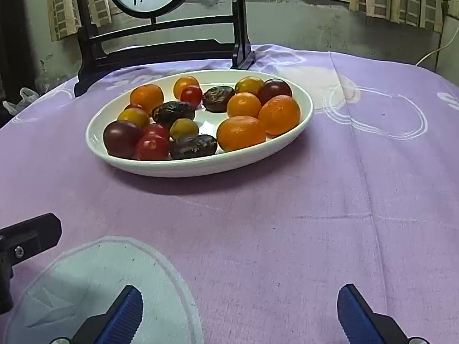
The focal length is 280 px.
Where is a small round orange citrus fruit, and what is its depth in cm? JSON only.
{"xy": [238, 132], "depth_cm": 23.0}
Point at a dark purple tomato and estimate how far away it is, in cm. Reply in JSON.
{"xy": [122, 136], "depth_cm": 23.6}
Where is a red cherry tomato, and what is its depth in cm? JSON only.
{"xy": [152, 146], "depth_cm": 23.0}
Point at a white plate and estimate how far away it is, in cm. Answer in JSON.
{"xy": [222, 161], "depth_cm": 20.7}
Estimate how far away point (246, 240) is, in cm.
19.7
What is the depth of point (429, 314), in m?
0.14
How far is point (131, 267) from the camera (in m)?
0.18
